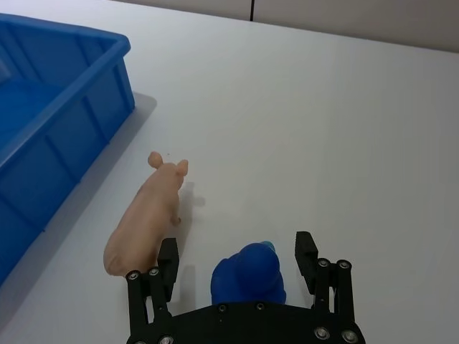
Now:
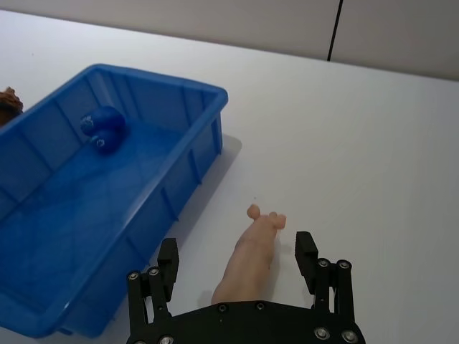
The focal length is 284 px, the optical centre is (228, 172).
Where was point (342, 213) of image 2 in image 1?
[257, 162]
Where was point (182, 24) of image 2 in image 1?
out of view
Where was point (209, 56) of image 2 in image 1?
[125, 17]
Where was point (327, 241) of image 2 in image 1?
[241, 189]
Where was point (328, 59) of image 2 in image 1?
[251, 19]
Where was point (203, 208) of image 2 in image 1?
[110, 168]
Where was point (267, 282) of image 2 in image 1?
[178, 235]
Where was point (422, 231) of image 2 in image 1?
[332, 172]
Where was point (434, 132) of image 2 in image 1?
[346, 83]
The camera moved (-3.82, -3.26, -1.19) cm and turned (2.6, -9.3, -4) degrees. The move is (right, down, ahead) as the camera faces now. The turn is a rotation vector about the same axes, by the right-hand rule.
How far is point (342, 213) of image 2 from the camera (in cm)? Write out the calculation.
In image 1: (257, 162)
Lens distortion: small
Corrected for the turn = (257, 162) rotated by (-2.6, 9.3, 4) degrees = (305, 179)
Parallax in x = 305 − 342 = -37 px
Pixels from centre = 305 − 228 = 77 px
Depth = (focal length × move right − pixels from centre × move ahead) / parallax = (284 × (-3.82) − 77 × (-1.19)) / (-37) = (-1084.88 − (-91.63)) / (-37) = -993.25 / (-37) = 26.8 cm
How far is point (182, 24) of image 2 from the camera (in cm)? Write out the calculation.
In image 1: out of view, so can't triangulate
Depth ≈ 51.3 cm
